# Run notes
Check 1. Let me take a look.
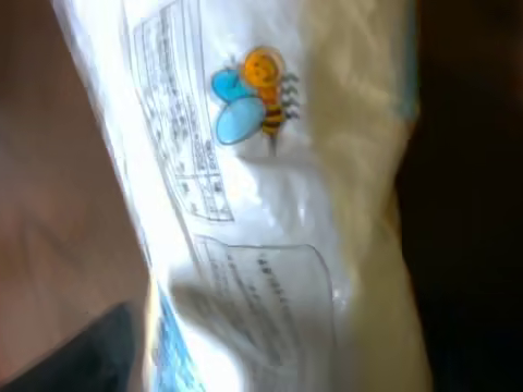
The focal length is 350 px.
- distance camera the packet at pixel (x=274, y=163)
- 6.5cm
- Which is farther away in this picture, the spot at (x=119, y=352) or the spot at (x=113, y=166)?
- the spot at (x=113, y=166)
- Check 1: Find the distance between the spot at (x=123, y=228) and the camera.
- 18.3cm
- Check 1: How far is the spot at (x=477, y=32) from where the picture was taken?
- 8.6cm
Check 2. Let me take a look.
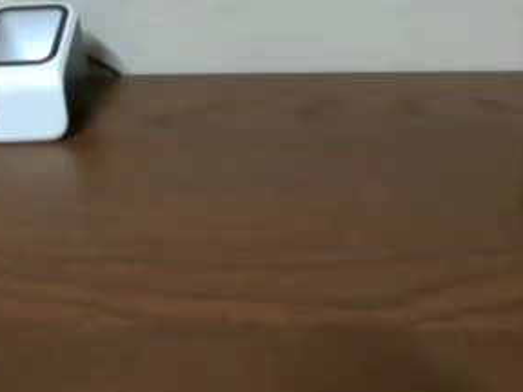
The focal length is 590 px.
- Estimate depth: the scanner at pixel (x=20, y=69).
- 47.4cm
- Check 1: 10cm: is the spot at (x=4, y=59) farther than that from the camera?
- yes
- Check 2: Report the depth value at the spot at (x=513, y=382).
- 29.5cm
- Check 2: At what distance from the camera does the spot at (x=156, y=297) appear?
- 35.0cm
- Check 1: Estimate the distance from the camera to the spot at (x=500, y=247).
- 8.4cm
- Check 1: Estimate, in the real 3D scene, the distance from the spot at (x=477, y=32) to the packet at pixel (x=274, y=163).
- 6.5cm
